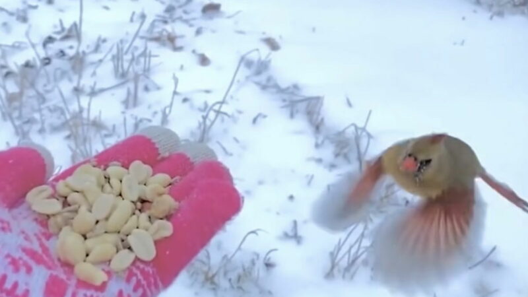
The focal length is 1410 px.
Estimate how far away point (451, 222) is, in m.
1.488
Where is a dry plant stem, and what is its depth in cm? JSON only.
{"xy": [223, 100], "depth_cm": 220.8}
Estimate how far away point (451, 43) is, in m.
2.481
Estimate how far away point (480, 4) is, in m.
2.633
